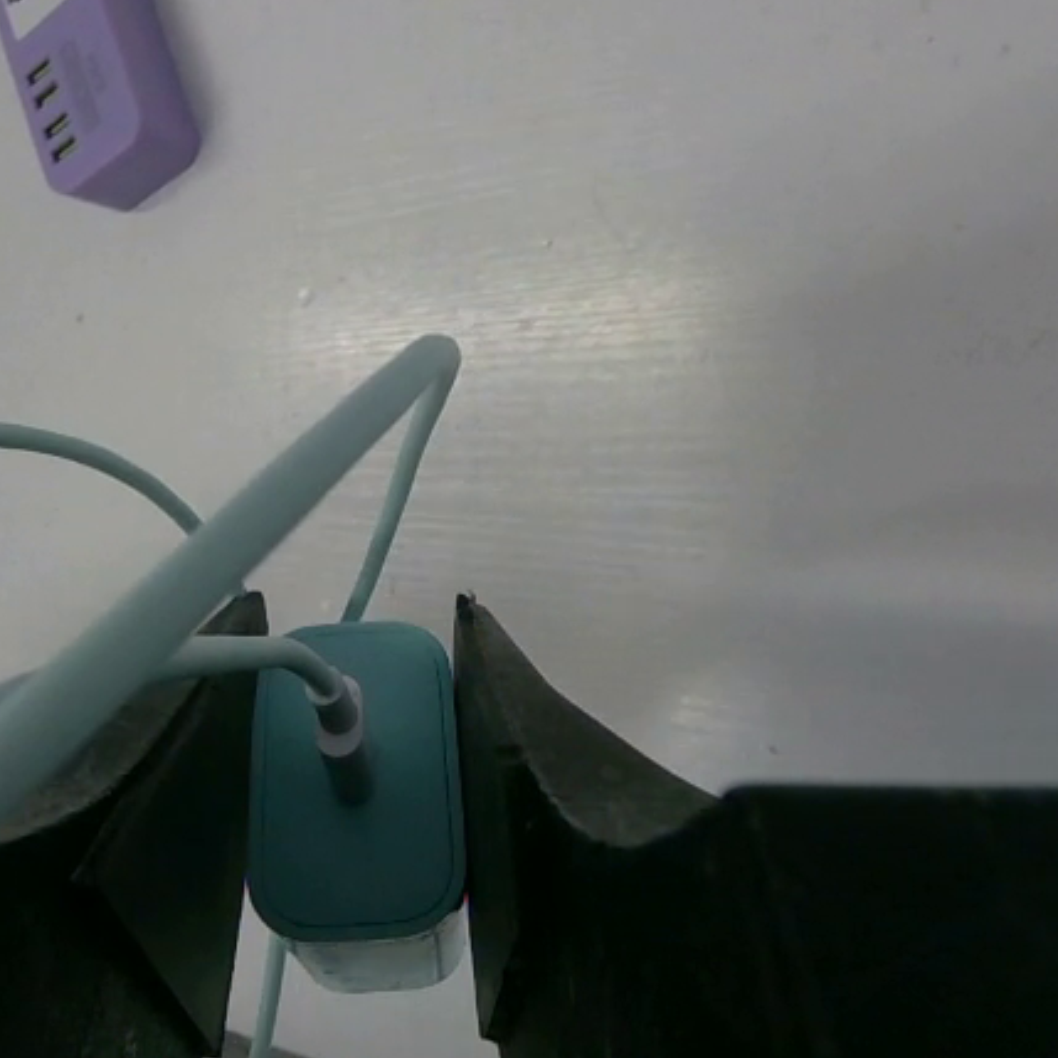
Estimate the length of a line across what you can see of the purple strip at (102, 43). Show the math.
Actual size ≈ 5.7 cm
Edge pixels: (12, 74), (160, 25)
Apparent size = sqrt((160 - 12)^2 + (74 - 25)^2) = 156 px
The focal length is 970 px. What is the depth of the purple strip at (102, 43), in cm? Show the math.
Depth = focal length * actual size / apparent size = 970 * 5.7 / 156 = 35.4 cm
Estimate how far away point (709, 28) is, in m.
0.261
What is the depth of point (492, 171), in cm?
29.5
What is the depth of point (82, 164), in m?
0.338
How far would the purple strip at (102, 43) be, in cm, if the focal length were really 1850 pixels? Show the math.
Depth = focal length * actual size / apparent size = 1850 * 5.7 / 156 = 67.6 cm
